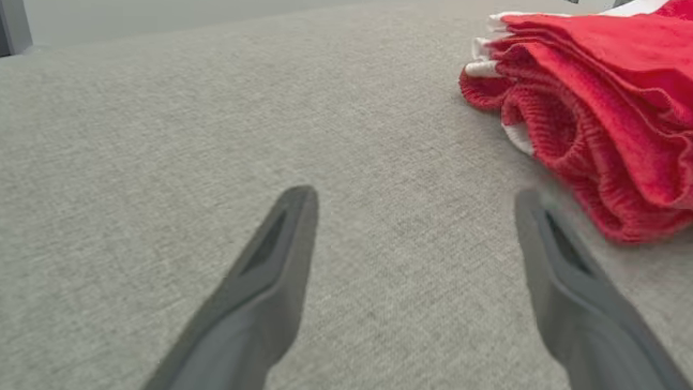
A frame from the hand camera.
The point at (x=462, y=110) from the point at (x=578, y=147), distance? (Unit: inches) 3.0 in
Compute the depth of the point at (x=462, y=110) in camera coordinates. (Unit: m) 0.257 m
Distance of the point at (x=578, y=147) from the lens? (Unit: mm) 191 mm
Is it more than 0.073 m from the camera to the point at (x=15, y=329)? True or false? true
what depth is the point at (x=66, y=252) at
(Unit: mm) 171 mm
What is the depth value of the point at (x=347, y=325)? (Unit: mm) 154 mm
